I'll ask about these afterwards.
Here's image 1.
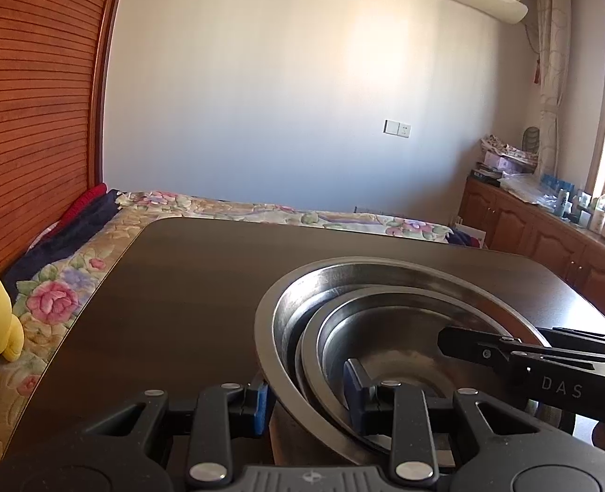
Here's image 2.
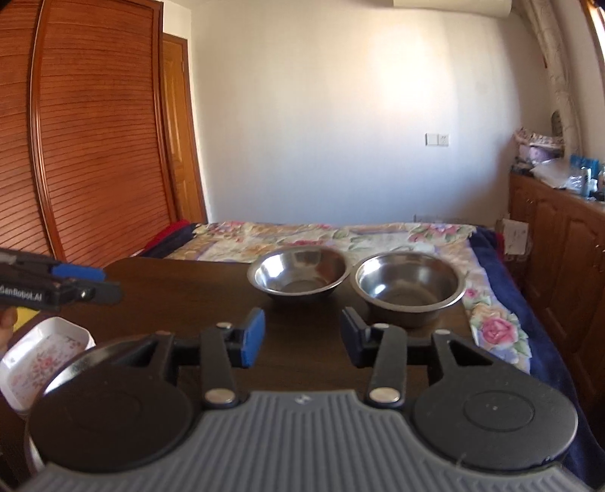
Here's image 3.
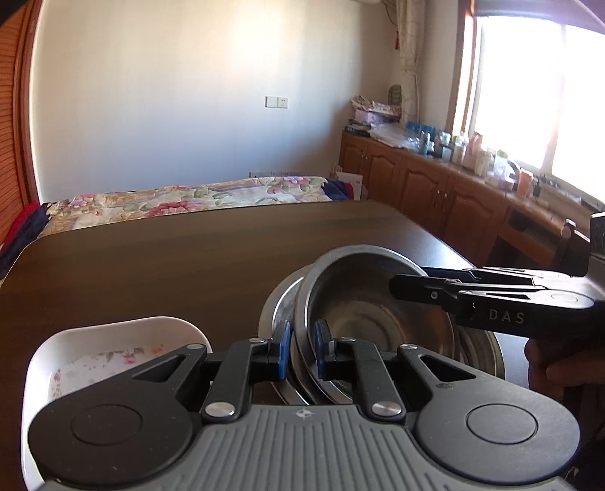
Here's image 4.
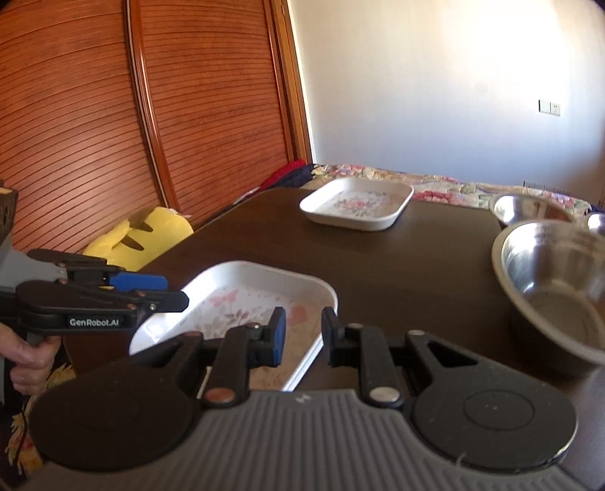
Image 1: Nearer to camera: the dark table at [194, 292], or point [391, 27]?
The dark table at [194, 292].
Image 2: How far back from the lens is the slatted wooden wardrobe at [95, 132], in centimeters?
80 cm.
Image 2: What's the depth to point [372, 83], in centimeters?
165 cm.
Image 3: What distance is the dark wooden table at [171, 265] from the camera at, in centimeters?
29 cm.
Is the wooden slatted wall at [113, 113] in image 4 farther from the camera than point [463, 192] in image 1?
Nope.
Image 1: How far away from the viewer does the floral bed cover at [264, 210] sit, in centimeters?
138 cm.
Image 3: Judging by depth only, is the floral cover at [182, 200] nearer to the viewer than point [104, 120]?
Yep.
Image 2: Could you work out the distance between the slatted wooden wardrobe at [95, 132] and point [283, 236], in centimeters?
98 cm.
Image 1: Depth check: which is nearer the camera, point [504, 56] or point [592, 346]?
Point [592, 346].
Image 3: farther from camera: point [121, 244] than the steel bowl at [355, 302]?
Yep.
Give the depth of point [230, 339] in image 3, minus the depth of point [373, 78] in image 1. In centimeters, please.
-169 cm.
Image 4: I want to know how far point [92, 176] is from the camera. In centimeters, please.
62 cm.
